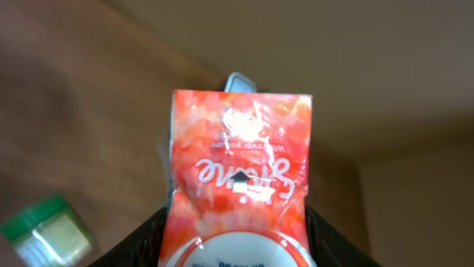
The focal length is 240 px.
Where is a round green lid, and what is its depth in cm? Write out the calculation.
Position in the image: (38, 212)
Edge pixels: (26, 207), (38, 224)
Size in pixels = √((38 - 26)² + (224 - 207)²) = 21 px
True size ≈ 2.5 cm
Depth = focal length × true size / size in pixels = 240 × 2.5 / 21 = 28.6 cm
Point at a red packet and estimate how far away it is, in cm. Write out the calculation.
Position in the image: (241, 133)
Edge pixels: (172, 178), (306, 178)
Size in pixels = 306 - 172 = 134 px
True size ≈ 4.8 cm
Depth = focal length × true size / size in pixels = 240 × 4.8 / 134 = 8.6 cm
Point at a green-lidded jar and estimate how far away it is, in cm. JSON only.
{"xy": [48, 236], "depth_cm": 27.5}
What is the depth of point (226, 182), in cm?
8.2
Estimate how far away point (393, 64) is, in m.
0.575
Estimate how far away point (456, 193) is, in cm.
83.2
